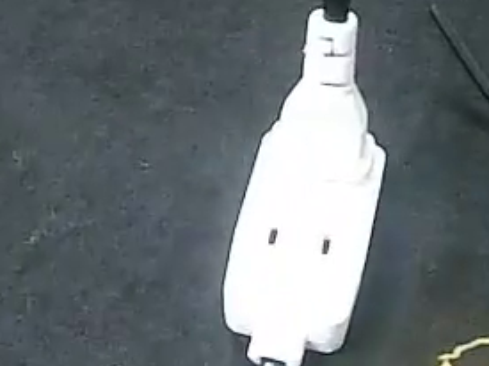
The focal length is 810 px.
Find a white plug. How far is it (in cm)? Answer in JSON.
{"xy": [303, 233], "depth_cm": 17.5}
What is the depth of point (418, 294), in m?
0.188
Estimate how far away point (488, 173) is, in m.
0.201
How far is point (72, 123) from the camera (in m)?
0.224
